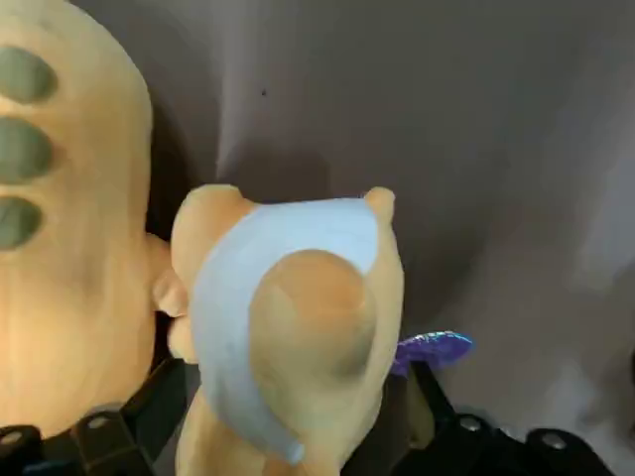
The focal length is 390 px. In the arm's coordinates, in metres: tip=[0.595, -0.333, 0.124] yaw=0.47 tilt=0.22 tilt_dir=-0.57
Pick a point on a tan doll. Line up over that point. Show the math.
Tan doll: pixel (84, 277)
Where the gripper would land: (298, 368)
Error right in the image ~ -0.095 m
Error up in the image ~ 0.029 m
Image right, in the arm's axes = (cos(yaw), sin(yaw)) = (cos(0.47), sin(0.47)) = (0.892, 0.453)
Image up, in the arm's axes = (-sin(yaw), cos(yaw)) = (-0.453, 0.892)
Move = error right * image right + error up * image up = -0.095 * (0.892, 0.453) + 0.029 * (-0.453, 0.892) = (-0.098, -0.017) m
Target = tip + move = (0.595, -0.333) + (-0.098, -0.017) = (0.497, -0.350) m
Length of the move = sqrt((-0.098)**2 + (-0.017)**2) = 0.099 m
Lined up to begin with (within 0.02 m)? 0.099 >= 0.02, so no
